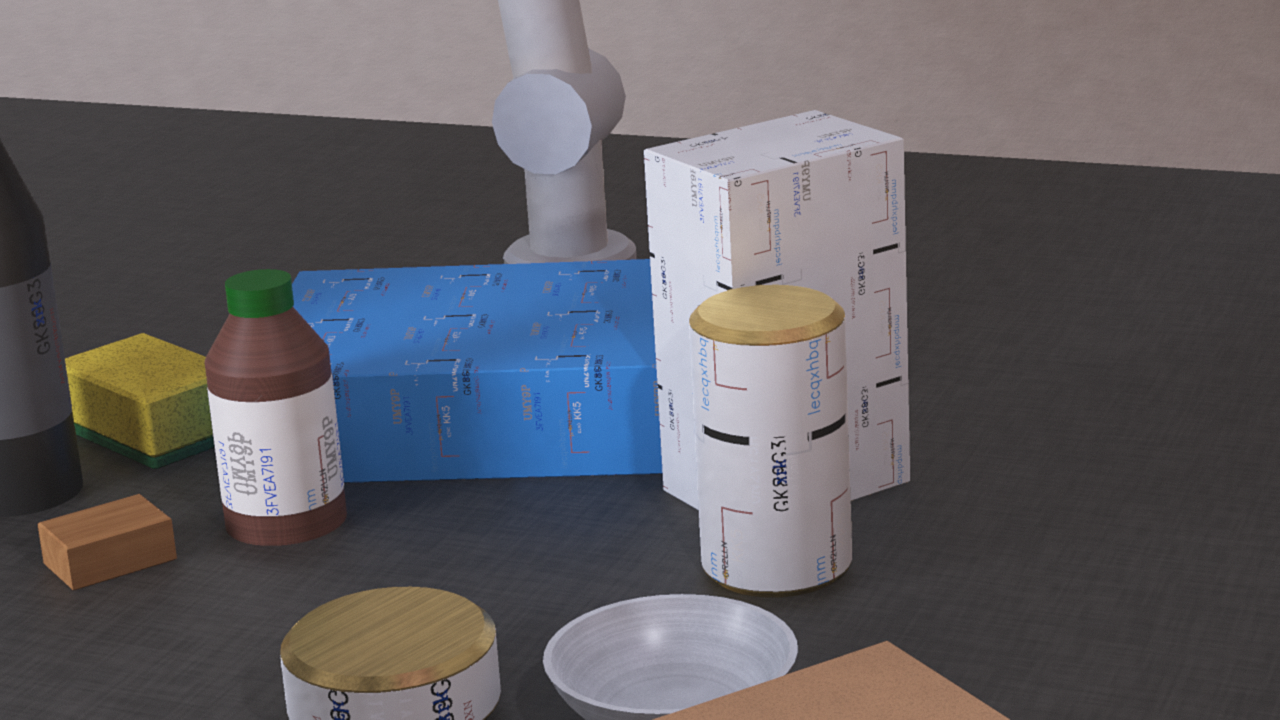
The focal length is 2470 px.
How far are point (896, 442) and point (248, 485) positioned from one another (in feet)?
0.986

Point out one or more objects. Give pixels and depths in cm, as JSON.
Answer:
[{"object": "bowl", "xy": [665, 655], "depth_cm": 99.5}]

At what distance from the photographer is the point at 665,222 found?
1.111 meters

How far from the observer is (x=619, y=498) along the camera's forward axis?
116.7cm

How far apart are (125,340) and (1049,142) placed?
2.856 metres

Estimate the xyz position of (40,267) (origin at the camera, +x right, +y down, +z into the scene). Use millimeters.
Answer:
(-283, -44, 1164)

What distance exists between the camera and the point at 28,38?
5122mm

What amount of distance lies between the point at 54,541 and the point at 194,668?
122 millimetres

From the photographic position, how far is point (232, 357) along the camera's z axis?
1114mm

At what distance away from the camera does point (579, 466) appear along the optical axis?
119.1cm

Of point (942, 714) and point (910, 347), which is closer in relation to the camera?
point (942, 714)

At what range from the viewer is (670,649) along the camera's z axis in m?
0.996

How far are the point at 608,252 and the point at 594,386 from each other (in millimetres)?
238

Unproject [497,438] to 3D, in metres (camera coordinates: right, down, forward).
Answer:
(-0.069, 0.038, 1.189)

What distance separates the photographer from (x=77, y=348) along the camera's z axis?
1.406 metres

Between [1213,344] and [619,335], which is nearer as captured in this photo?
[619,335]

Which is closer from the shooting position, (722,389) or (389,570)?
(722,389)

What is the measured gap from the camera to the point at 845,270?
110.8 centimetres
